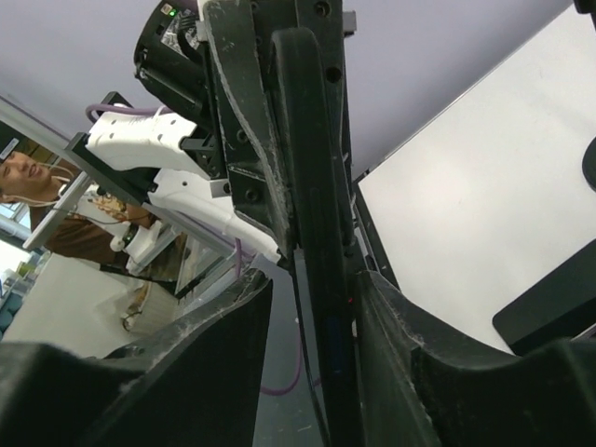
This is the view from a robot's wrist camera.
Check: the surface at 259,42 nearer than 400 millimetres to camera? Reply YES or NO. YES.
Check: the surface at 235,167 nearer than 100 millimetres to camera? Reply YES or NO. NO.
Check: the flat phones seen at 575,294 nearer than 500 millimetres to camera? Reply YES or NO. YES.
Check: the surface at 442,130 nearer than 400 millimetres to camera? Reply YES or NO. NO.
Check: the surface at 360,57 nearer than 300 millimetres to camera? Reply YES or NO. NO.
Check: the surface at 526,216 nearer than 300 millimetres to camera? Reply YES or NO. NO.
